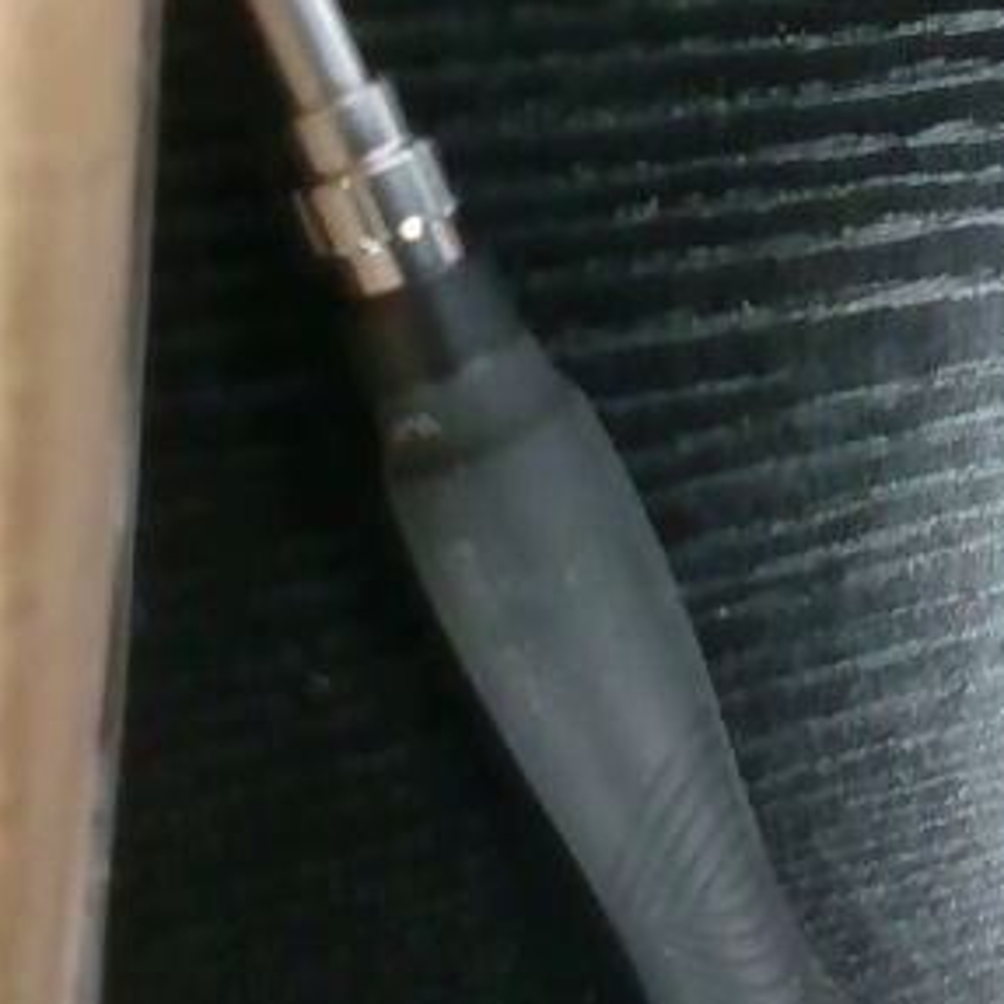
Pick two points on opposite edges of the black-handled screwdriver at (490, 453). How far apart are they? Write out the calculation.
Real size: about 2.0 cm
Endpoints: (389, 499), (590, 408)
Size in the image = sqrt((590 - 389)^2 + (499 - 408)^2) = 221 px
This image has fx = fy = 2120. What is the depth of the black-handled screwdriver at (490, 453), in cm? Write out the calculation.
Distance from the camera = focal length * real size / size in the image = 2120 * 2.0 / 221 = 19.2 cm
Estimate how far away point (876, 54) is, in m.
0.211
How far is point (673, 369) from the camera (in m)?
0.210
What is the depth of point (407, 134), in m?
0.193
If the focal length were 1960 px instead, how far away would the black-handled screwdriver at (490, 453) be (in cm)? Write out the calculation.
Distance from the camera = focal length * real size / size in the image = 1960 * 2.0 / 221 = 17.7 cm
